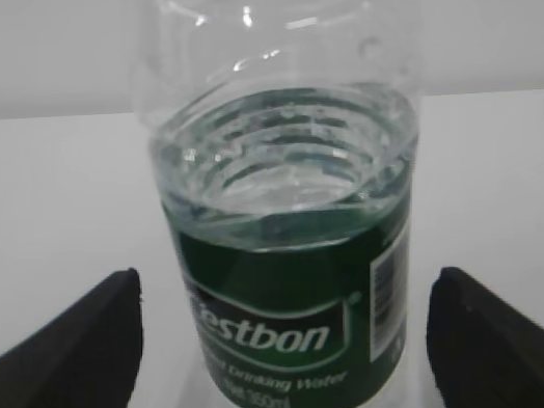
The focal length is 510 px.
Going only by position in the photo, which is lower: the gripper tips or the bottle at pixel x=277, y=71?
The gripper tips are lower in the photo.
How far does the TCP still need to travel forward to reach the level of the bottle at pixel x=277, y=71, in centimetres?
Around 25.3 cm forward.
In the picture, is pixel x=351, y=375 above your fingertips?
No.
